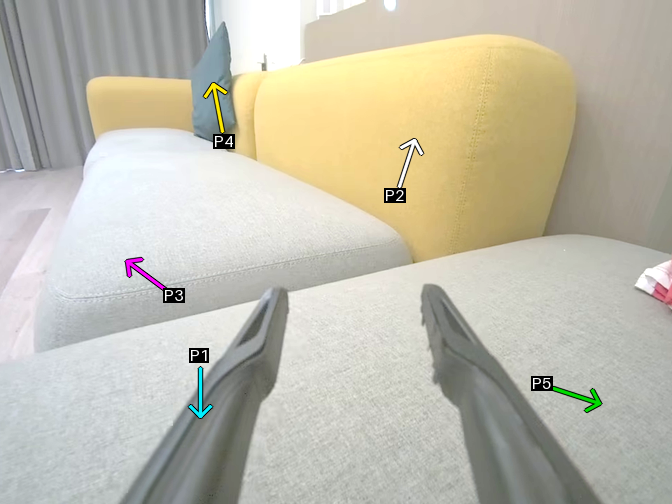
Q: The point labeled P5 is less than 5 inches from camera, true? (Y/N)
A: N
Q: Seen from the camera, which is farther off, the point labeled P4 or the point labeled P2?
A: the point labeled P4
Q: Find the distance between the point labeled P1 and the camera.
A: 2.5 inches
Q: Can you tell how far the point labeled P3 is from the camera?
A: 17.4 inches
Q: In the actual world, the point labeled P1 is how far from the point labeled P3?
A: 17.7 inches
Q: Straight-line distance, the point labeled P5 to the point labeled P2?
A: 21.1 inches
